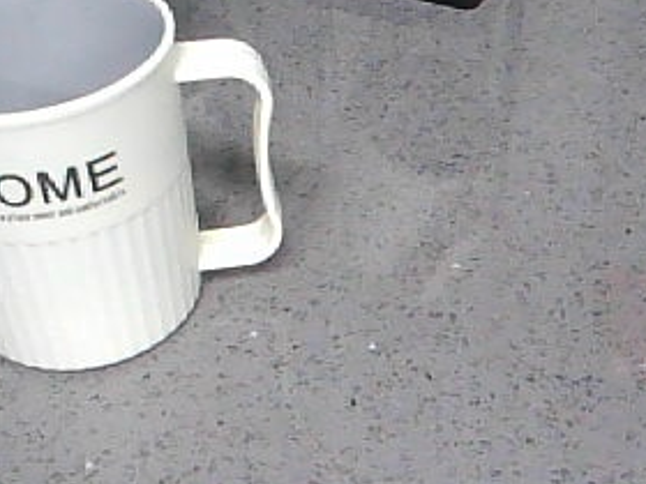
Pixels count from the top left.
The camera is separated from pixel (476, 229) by 15.8 inches.
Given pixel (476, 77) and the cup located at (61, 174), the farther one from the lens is pixel (476, 77).
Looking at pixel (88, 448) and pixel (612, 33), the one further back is pixel (612, 33).
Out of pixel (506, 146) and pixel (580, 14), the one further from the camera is pixel (580, 14).
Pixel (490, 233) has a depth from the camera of 15.7 inches.
